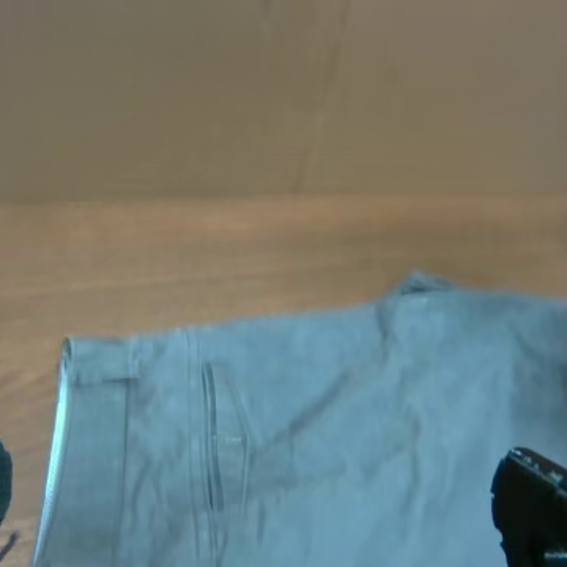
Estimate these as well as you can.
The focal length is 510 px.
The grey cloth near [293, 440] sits 303 mm from the gripper's fingertips.
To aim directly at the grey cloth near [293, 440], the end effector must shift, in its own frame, down.
